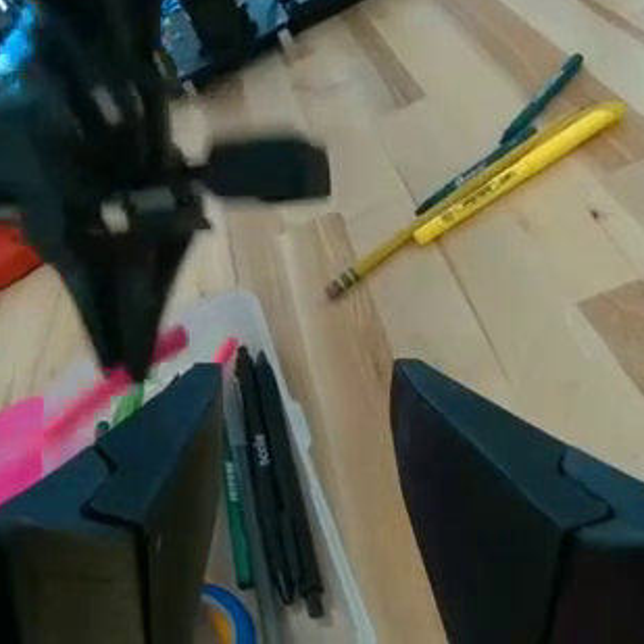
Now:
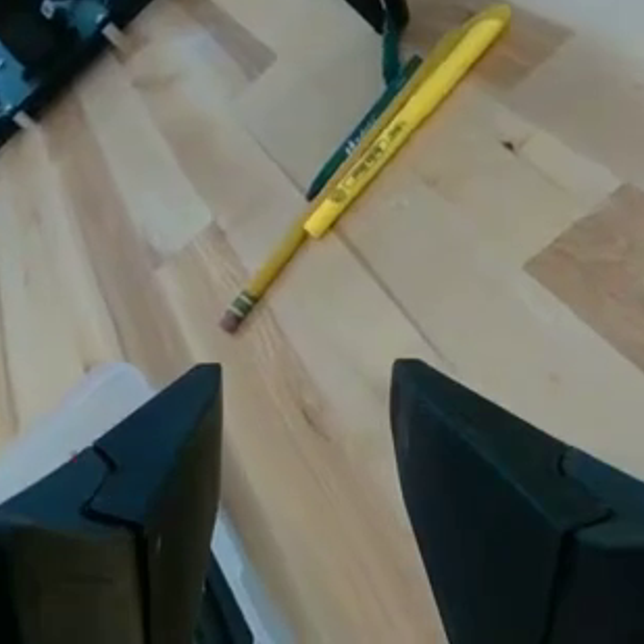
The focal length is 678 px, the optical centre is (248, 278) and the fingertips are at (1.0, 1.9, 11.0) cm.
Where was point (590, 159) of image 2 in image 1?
out of view
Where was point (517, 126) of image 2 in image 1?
[606, 201]
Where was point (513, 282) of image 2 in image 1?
[566, 312]
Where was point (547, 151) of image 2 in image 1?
[623, 226]
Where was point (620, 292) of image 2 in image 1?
out of view
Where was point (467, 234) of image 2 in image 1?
[541, 270]
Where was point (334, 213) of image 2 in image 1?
[441, 229]
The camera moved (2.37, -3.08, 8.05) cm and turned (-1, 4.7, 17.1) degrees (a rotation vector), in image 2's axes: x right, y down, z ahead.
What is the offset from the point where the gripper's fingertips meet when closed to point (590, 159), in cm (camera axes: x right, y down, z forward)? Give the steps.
Same point in image 1: out of view, so can't triangulate
Depth ≈ 25.1 cm
Right of the camera ≈ 12.8 cm
Down from the camera ≈ -4.5 cm
Offset = (right, down, depth) - fingertips = (12.8, -4.5, 25.1) - (1.0, 1.9, 11.0) = (11.8, -6.4, 14.1) cm
Would closing now pinch that exact spot? no
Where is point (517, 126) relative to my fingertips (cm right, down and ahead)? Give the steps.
Same point in image 1: (606, 201)
Lens distortion: small
With the camera's turn undone = (606, 201) rotated by (1, -4.7, -17.1) degrees = (501, 102)
Parallax in y = 102 - 126 = -24 px
Pixels from centre = 102 - 278 = -176 px
Depth = (focal length × move down - pixels from centre × move ahead) / parallax = (678 × (-3.08) - (-176) × 8.05) / (-24) = (-2088.24 - (-1416.8)) / (-24) = -671.44 / (-24) = 28.0 cm
Right of the camera = (x - centre x) × depth / focal length = (517 - 248) × 28.0 / 678 = 11.1 cm
Down from the camera = (y - centre y) × depth / focal length = (126 - 278) × 28.0 / 678 = -6.3 cm
Offset = (right, down, depth) - fingertips = (11.1, -6.3, 28.0) - (1.0, 1.9, 11.0) = (10.1, -8.2, 17.0) cm
Would closing now pinch that exact spot? no
